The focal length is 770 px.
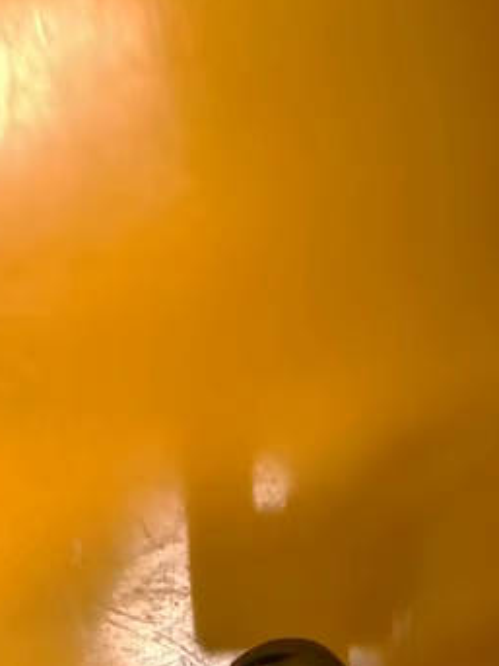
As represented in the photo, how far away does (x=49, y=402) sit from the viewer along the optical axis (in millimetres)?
94

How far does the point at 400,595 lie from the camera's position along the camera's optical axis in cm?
10.6

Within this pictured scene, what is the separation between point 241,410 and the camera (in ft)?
0.31

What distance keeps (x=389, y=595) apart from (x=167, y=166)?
66mm

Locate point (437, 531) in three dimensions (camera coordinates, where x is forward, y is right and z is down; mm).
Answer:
(102, 26, 27)

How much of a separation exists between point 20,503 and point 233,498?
0.03 meters

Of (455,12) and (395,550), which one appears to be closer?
(455,12)

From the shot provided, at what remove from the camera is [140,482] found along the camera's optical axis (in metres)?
0.10

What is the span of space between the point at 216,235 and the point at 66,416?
1.15 inches

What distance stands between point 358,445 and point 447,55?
47 mm

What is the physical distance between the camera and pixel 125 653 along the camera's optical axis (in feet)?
0.35

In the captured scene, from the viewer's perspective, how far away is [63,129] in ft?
0.28

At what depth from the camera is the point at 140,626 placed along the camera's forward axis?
0.11 metres

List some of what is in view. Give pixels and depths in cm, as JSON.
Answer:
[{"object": "orange bin floor", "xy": [331, 179], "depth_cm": 8.6}]

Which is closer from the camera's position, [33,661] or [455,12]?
[455,12]

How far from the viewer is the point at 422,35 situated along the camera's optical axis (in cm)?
8.1

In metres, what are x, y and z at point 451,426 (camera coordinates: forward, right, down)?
(0.096, 0.026, 0.012)
